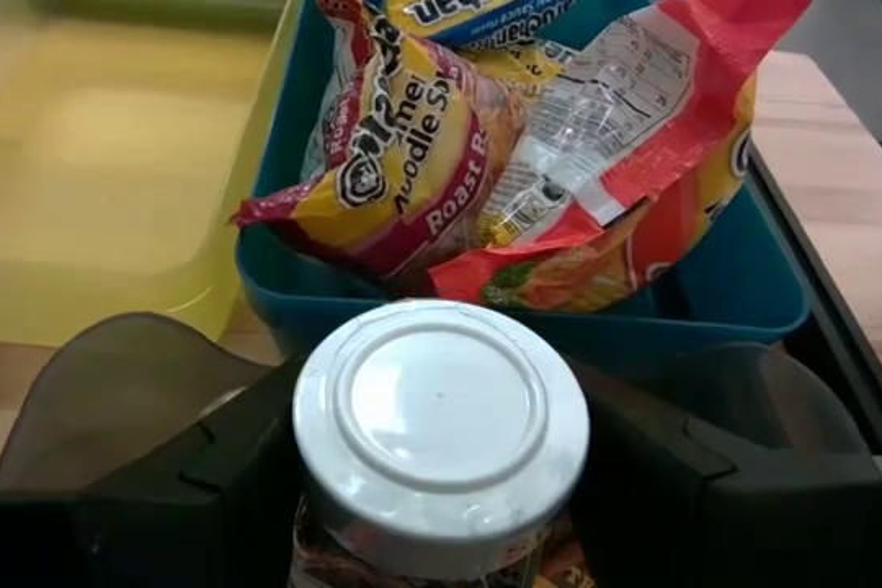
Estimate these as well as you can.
width of the white lid near (x=441, y=410) in millimetres?
Answer: It measures about 43 mm.
Let me know the depth of the white lid near (x=441, y=410). Report lengths in millimetres.
Answer: The depth is 77 mm.
